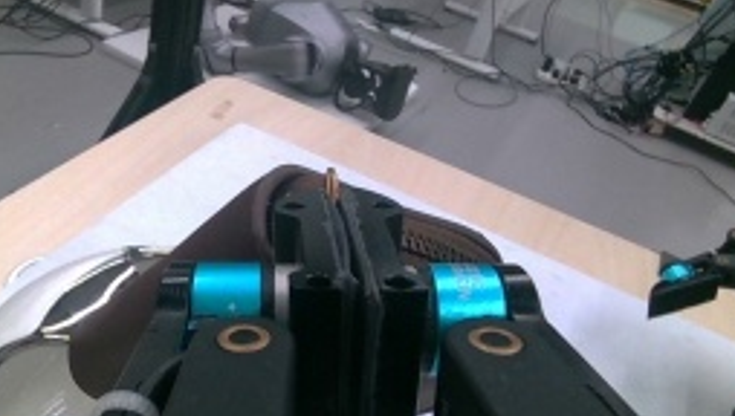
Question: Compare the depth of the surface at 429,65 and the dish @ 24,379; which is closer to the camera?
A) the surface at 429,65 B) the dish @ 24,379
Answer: B

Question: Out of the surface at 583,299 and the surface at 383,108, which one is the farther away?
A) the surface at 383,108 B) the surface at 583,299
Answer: A

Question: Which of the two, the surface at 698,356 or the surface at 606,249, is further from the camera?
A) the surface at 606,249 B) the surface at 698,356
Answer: A

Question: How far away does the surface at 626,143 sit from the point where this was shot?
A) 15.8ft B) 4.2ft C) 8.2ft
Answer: C

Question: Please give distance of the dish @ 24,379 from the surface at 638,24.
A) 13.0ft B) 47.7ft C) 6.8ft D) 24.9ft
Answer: A

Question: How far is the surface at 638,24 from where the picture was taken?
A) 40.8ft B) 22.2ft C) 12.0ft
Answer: C

